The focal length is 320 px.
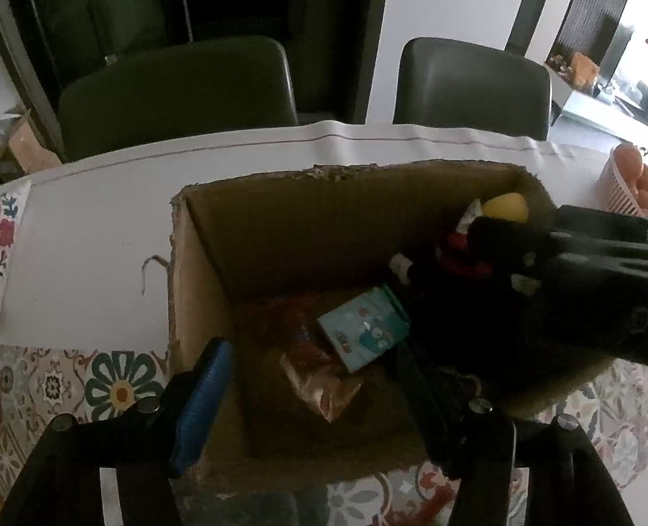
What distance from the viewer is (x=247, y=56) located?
0.35 metres

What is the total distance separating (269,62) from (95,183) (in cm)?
29.2

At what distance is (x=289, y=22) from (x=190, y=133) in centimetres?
107.0

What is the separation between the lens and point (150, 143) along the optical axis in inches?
15.43

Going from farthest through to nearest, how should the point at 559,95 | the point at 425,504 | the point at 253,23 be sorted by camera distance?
the point at 559,95 > the point at 253,23 > the point at 425,504

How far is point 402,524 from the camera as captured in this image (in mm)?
198

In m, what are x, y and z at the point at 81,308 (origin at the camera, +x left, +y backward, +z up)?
(0.259, -0.269, -0.050)

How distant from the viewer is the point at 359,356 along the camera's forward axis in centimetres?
24.0

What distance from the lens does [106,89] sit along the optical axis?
33.1cm

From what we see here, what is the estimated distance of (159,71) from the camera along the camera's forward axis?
1.115 ft

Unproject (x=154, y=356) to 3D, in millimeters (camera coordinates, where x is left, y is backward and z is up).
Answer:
(155, -256, -87)

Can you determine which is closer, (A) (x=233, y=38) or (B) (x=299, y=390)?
(B) (x=299, y=390)

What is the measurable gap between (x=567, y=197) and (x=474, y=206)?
1.170 ft

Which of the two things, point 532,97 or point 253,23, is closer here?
point 532,97

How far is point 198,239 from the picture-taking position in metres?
0.18

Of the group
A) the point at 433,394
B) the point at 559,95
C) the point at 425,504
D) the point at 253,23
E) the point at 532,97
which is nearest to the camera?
the point at 433,394

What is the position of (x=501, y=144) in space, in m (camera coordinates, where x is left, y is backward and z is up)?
(-0.291, -0.439, 0.193)

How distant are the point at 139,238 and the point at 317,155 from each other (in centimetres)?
23.9

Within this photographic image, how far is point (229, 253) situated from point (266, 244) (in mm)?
26

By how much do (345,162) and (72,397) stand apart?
1.352 feet

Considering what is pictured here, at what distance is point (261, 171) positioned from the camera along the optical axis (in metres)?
0.37

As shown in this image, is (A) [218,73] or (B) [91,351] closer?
(B) [91,351]

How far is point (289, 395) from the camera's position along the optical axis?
236 millimetres
